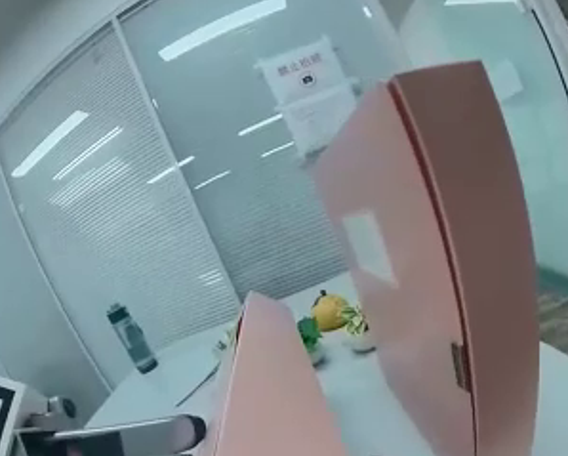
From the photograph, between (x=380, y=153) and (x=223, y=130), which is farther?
(x=223, y=130)

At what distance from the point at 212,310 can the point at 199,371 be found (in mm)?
719

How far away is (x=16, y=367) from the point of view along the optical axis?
1.594 meters

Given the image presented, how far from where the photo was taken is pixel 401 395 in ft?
0.995

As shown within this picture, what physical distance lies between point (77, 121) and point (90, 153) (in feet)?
0.697

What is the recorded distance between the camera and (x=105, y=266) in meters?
1.433

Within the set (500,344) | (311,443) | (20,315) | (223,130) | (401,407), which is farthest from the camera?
(20,315)

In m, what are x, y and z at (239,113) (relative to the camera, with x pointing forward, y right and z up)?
(1.323, -0.196, 0.521)

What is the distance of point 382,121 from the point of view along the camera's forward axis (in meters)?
0.150

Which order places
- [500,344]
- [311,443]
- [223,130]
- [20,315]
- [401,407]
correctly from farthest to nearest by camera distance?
[20,315], [223,130], [401,407], [500,344], [311,443]

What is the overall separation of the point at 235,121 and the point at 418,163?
51.47 inches

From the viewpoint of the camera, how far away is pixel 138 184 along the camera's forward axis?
1.380m

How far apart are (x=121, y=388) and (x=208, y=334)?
1.205 ft

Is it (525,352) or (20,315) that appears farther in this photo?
(20,315)

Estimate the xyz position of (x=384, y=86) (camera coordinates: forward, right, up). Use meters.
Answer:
(0.134, 0.046, 0.068)

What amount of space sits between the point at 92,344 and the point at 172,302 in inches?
27.40

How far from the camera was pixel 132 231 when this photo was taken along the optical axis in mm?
1400

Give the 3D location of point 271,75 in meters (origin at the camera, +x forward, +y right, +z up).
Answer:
(1.294, -0.051, 0.685)

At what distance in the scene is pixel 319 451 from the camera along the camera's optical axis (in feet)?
0.280

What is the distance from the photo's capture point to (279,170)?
4.359ft

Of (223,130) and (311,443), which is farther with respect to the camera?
(223,130)

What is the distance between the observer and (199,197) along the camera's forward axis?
4.474 ft

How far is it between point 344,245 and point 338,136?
0.150m
